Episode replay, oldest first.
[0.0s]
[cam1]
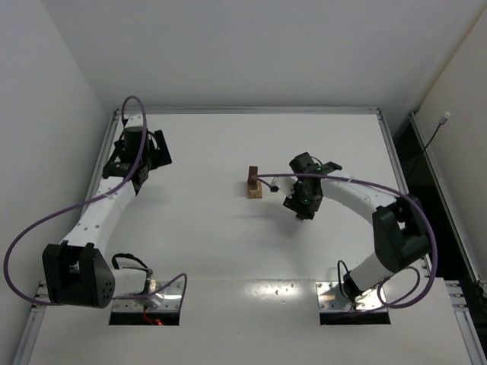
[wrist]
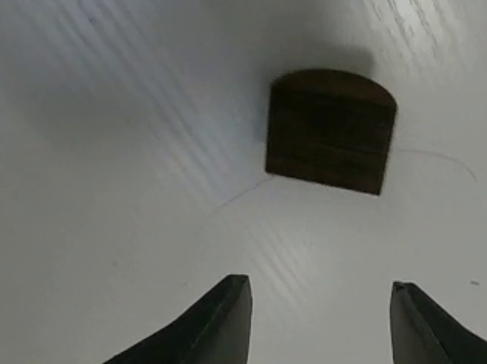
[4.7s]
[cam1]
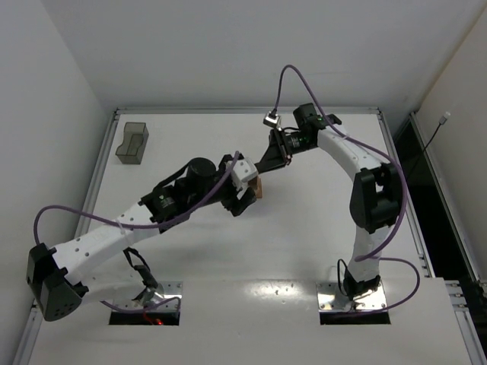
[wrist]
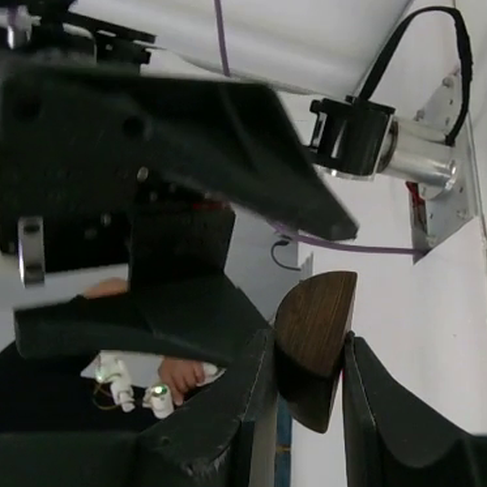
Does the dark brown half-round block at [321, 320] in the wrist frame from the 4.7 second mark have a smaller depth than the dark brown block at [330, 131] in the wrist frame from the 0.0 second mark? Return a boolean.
True
